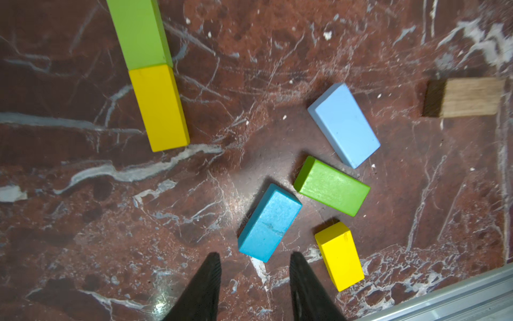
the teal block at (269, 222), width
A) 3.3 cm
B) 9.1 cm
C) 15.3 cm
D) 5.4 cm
A
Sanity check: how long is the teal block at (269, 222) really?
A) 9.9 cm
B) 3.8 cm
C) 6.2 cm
C
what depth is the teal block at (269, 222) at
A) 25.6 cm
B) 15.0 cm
B
